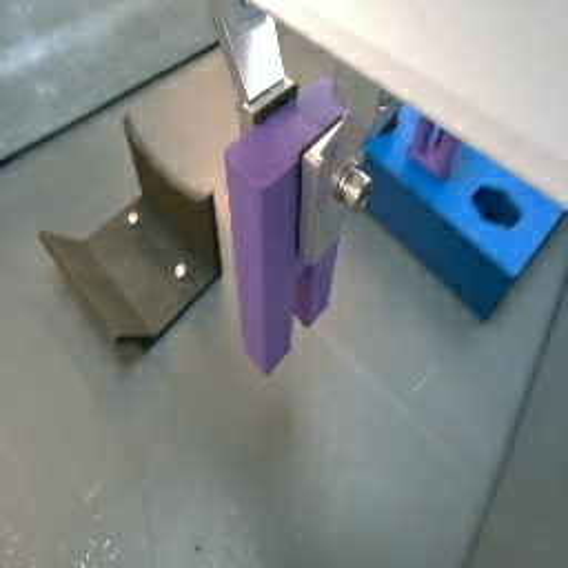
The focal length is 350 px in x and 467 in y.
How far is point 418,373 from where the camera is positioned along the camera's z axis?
0.939 feet

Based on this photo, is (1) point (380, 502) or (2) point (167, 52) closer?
(1) point (380, 502)

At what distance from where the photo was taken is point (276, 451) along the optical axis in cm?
25.4

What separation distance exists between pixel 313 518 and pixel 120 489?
13.4 cm

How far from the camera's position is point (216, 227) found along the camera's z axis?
0.960ft

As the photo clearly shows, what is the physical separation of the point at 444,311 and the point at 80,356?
319mm

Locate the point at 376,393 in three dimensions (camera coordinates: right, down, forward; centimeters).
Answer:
(7.9, 6.6, 27.7)

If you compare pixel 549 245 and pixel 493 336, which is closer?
pixel 493 336

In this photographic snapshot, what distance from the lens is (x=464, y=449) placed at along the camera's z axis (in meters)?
0.257

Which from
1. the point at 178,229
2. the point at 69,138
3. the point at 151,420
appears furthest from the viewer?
the point at 69,138

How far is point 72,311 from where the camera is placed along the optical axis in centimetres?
30.6

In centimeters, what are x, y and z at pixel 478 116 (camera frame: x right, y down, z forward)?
(3.7, -2.3, 6.3)

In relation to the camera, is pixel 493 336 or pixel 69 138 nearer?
pixel 493 336

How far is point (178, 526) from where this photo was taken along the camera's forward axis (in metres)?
0.229

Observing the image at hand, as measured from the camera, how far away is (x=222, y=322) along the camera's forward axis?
1.000 ft

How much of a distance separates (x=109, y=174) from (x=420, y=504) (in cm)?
39.1

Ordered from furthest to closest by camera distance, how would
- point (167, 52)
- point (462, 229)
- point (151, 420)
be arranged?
point (167, 52)
point (462, 229)
point (151, 420)

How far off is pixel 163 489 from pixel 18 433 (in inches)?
4.58

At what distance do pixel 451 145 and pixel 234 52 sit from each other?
0.250 meters

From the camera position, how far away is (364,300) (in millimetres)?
320

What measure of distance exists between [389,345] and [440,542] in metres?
0.114

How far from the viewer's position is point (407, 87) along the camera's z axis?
0.071 m

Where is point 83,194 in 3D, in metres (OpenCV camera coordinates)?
(-0.214, -0.074, 0.378)
